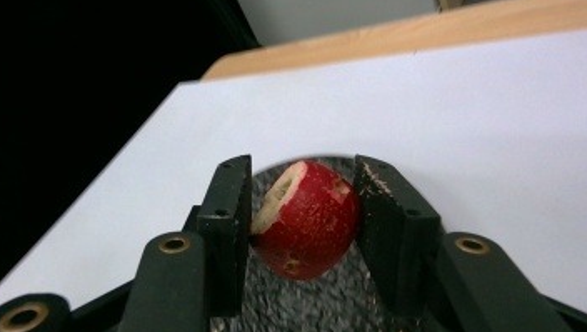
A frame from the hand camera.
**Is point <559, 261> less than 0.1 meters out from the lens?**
no

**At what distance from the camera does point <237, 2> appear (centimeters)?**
150.7 centimeters

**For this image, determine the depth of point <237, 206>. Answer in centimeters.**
7.9 centimeters

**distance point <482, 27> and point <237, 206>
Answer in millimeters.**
345 millimeters

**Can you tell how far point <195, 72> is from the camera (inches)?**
52.8 inches

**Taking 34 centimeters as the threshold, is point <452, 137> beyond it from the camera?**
no

